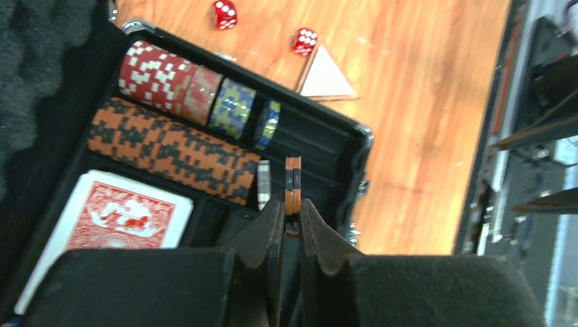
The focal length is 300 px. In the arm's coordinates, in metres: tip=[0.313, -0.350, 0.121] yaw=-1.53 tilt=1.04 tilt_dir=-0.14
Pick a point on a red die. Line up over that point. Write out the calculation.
Red die: at (225, 24)
Where the gripper would land: (257, 204)
Gap right in the image ≈ -0.036 m
Gap up in the image ≈ 0.151 m
Image right, in the arm's axes = (cos(yaw), sin(yaw)) = (cos(-1.53), sin(-1.53)) = (0.041, -0.999)
Image up, in the arm's axes = (-sin(yaw), cos(yaw)) = (0.999, 0.041)
Move = gap right × image right + gap up × image up = -0.036 × (0.041, -0.999) + 0.151 × (0.999, 0.041) = (0.149, 0.042) m
New position = tip + move = (0.313, -0.350) + (0.149, 0.042) = (0.462, -0.308) m
Length of the move = √(0.149² + 0.042²) = 0.155 m
Lined up to begin with (within 0.02 m)? 0.155 ≥ 0.02, so no
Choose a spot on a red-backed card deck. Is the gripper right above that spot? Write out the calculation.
Red-backed card deck: at (121, 214)
Where the gripper would land: (257, 204)
Gap right in the image ≈ -0.095 m
Gap up in the image ≈ -0.009 m
Image right, in the arm's axes = (cos(yaw), sin(yaw)) = (cos(-1.53), sin(-1.53)) = (0.041, -0.999)
Image up, in the arm's axes = (-sin(yaw), cos(yaw)) = (0.999, 0.041)
Move = gap right × image right + gap up × image up = -0.095 × (0.041, -0.999) + (-0.009) × (0.999, 0.041) = (-0.013, 0.095) m
New position = tip + move = (0.313, -0.350) + (-0.013, 0.095) = (0.300, -0.255) m
Length of the move = √((-0.013)² + 0.095²) = 0.096 m
Lined up (within 0.02 m)? 0.096 ≥ 0.02, so no
